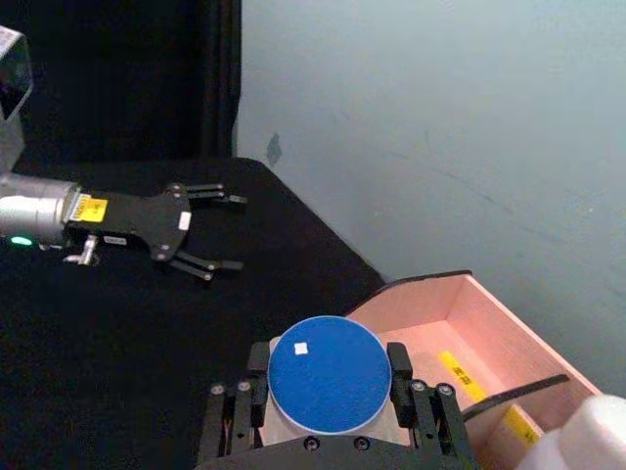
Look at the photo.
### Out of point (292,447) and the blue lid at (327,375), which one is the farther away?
The farther one is the blue lid at (327,375).

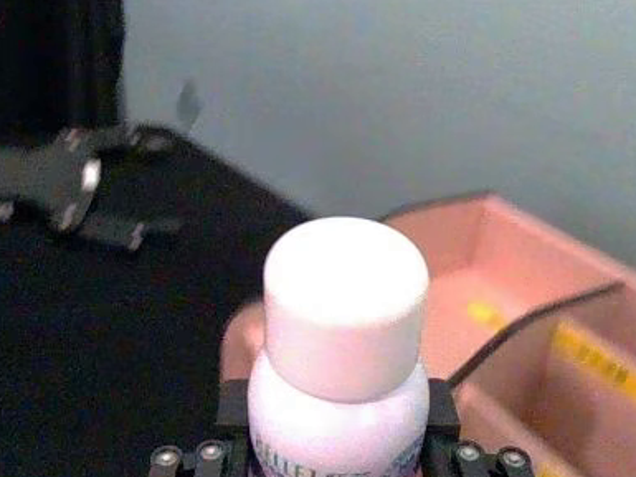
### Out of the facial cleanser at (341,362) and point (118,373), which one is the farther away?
The farther one is point (118,373).

